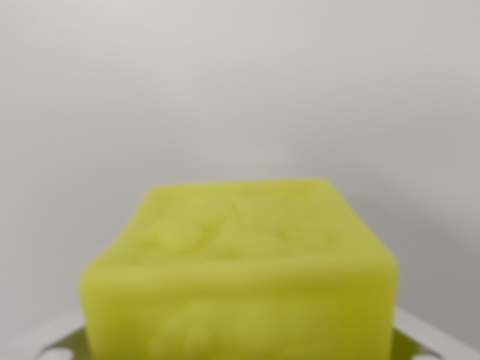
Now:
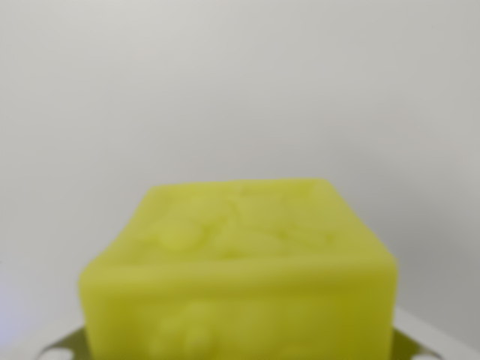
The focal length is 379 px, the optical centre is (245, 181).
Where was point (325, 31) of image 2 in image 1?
out of view
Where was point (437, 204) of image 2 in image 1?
out of view
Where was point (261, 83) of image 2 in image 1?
[282, 94]
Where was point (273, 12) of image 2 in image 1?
out of view
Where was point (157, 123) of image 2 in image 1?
[47, 184]
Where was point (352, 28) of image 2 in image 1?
out of view
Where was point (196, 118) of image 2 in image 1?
[133, 173]
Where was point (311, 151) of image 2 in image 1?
[392, 242]
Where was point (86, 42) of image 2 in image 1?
out of view
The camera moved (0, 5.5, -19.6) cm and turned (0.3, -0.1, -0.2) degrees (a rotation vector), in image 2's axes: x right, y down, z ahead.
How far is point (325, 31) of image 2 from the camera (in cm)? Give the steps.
Match in image 1: out of view, so can't triangulate
Estimated depth ≈ 32.8 cm
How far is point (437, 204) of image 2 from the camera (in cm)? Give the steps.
Match in image 1: out of view, so can't triangulate
Estimated depth ≈ 36.6 cm
